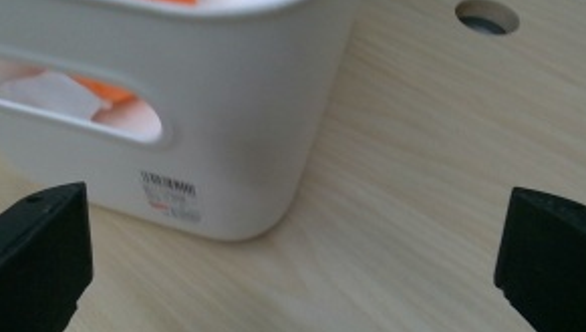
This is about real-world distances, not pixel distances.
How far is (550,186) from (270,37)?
0.225 metres

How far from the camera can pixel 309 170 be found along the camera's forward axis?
0.870ft

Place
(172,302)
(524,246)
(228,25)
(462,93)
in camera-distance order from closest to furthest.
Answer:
(524,246) < (228,25) < (172,302) < (462,93)

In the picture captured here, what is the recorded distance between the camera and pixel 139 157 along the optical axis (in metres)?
0.171

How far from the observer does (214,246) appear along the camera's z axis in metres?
0.232

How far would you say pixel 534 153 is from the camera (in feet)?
0.938

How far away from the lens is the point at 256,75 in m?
0.129

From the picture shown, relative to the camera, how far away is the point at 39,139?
18.2 cm

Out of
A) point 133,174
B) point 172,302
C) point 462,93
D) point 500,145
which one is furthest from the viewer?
point 462,93

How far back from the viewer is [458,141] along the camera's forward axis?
0.287 metres

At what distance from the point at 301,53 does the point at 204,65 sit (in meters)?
0.029

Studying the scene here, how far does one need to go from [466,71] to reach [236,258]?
21.5cm

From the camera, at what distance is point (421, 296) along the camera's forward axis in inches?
8.89

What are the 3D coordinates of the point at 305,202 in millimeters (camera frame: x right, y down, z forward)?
(6, 21, 252)

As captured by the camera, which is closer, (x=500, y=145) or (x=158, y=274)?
(x=158, y=274)

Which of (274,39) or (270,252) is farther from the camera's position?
(270,252)

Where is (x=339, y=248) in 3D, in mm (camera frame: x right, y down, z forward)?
(24, 44, 237)

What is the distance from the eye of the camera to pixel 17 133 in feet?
0.597

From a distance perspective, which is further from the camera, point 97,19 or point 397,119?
point 397,119

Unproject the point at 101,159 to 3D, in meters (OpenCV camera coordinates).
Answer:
(-0.082, -0.003, 0.181)

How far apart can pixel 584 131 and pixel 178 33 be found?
28.6cm

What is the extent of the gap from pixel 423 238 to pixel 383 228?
0.85 inches

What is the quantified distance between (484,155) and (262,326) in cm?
17.2
